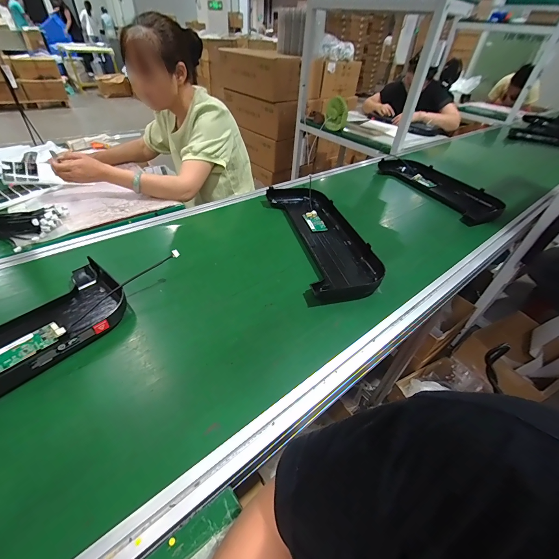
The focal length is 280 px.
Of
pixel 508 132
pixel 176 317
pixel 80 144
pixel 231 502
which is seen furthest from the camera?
pixel 508 132

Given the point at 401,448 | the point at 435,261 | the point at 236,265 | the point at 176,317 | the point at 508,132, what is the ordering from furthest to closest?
the point at 508,132 → the point at 435,261 → the point at 236,265 → the point at 176,317 → the point at 401,448

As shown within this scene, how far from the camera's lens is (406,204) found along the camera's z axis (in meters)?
1.218

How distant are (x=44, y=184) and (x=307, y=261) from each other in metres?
0.846

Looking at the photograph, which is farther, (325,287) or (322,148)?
(322,148)

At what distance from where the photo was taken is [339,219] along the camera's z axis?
33.06 inches

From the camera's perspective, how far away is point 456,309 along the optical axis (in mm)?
1289

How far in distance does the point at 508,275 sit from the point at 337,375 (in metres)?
1.111

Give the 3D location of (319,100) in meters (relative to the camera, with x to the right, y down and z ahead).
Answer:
(0.305, -1.381, 2.165)

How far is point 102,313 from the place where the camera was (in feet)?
1.793

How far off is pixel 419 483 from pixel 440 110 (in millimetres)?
2181

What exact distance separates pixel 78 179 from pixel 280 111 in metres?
1.558

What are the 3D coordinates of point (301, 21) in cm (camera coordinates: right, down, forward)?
(15.0, -173.6, 188.8)

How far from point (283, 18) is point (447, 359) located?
240.5 centimetres

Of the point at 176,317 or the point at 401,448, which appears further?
the point at 176,317

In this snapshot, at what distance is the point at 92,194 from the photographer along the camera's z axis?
0.895 metres

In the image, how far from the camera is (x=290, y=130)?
202.2 centimetres

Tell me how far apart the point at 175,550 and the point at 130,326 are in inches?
13.75

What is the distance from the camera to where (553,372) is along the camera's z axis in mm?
1230

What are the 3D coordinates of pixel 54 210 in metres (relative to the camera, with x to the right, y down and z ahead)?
(-0.606, -0.185, 0.756)

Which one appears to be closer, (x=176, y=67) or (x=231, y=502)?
(x=231, y=502)

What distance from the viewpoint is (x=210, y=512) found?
337mm

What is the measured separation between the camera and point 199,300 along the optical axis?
0.586 meters
